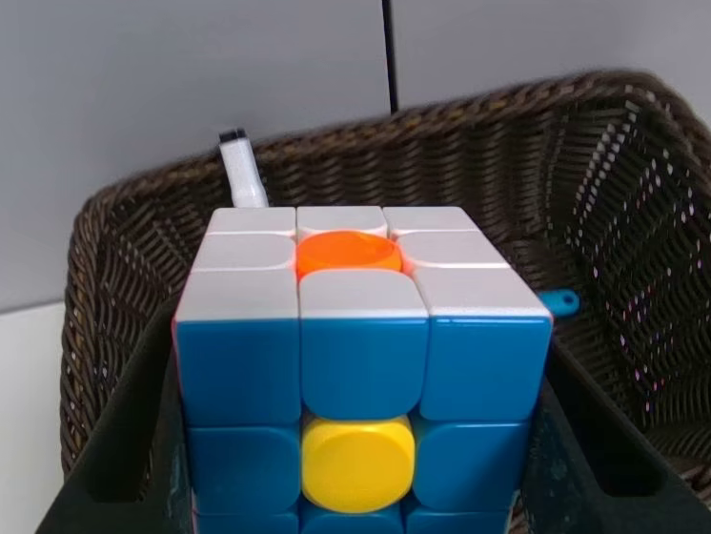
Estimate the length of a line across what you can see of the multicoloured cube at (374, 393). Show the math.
Real span ≈ 6.0 cm
Edge pixels: (182, 396), (536, 391)
Apparent span = √((536 − 182)² + (396 − 391)²) = 354 px
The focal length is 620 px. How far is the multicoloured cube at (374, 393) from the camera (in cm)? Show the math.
Distance from the camera = focal length × real span ÷ apparent span = 620 × 6.0 ÷ 354 = 10.5 cm
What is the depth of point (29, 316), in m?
0.429
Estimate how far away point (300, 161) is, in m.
0.305
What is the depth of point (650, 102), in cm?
27.7
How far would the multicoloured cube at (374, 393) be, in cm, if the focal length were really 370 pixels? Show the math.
Distance from the camera = focal length × real span ÷ apparent span = 370 × 6.0 ÷ 354 = 6.3 cm
